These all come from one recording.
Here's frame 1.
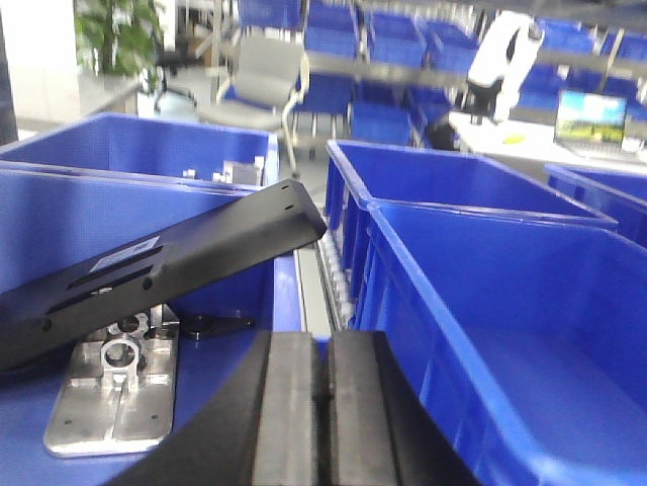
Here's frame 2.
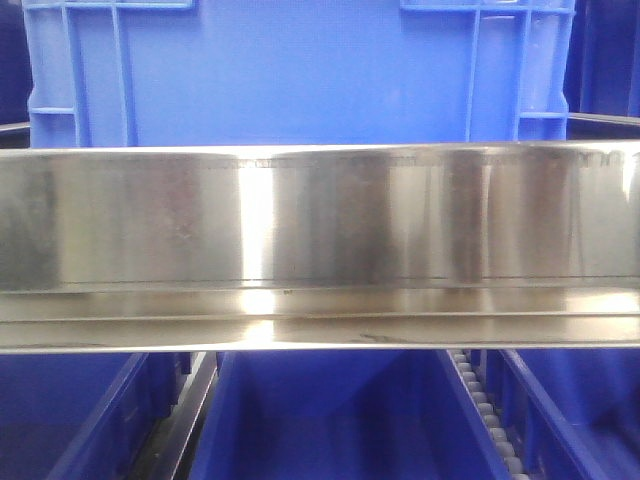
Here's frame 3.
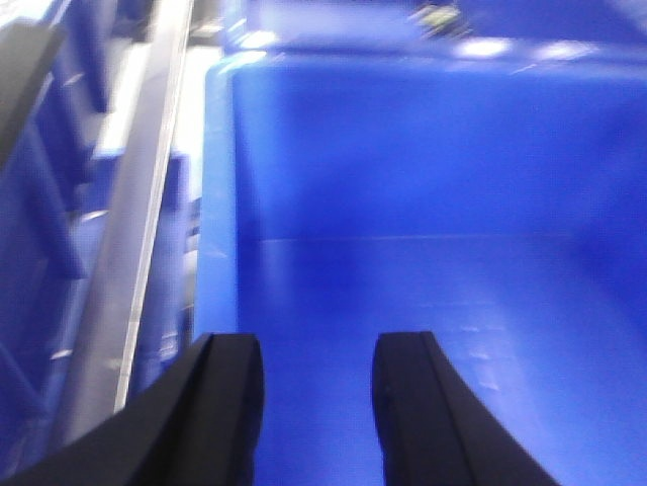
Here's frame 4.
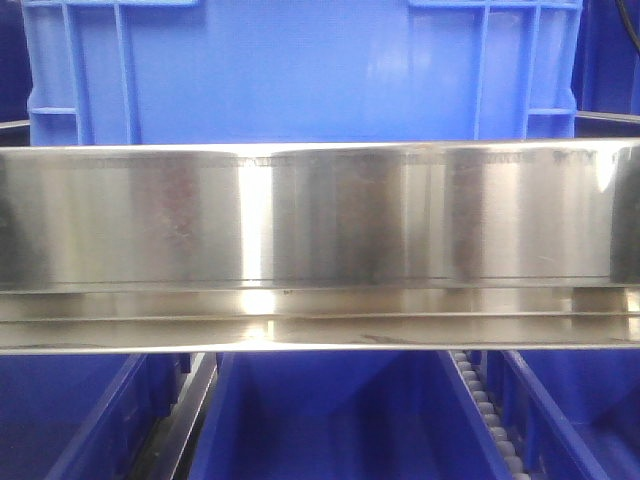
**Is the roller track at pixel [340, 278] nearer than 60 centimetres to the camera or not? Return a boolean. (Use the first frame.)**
False

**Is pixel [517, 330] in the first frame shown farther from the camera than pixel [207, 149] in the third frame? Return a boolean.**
True

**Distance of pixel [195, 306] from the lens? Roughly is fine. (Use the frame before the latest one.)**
About 21 centimetres.

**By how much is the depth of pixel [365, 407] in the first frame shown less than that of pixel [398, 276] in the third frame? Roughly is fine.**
34 centimetres.

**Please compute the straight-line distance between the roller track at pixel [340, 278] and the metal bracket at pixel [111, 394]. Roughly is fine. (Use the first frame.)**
About 41 centimetres.

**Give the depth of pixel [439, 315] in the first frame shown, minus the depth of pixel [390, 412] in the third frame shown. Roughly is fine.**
28 centimetres.

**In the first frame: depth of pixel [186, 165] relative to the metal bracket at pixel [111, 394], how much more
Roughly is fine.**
About 48 centimetres.

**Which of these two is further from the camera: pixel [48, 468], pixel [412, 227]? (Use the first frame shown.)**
Pixel [412, 227].

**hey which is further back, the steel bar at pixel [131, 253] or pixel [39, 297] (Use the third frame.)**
The steel bar at pixel [131, 253].

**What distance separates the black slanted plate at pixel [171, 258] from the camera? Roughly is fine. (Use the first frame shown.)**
About 42 centimetres.

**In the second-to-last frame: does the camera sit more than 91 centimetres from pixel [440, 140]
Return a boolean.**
False

